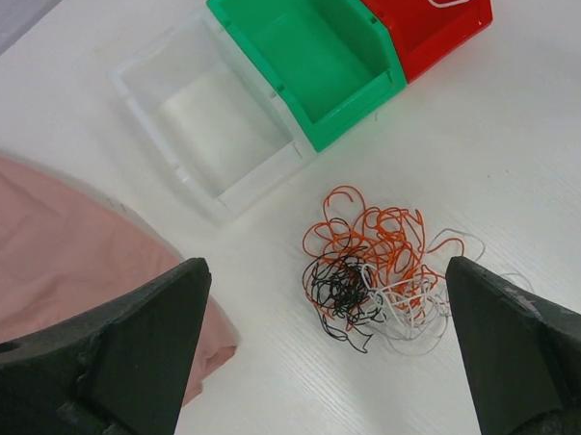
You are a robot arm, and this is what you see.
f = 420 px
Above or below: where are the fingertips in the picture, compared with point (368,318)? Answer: Above
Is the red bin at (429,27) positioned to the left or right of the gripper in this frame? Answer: Right
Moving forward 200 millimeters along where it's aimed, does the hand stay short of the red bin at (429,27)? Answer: Yes
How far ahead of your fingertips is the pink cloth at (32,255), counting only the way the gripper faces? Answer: Roughly 14.8 centimeters
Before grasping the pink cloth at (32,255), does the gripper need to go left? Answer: Yes
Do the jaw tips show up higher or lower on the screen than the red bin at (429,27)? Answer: Lower
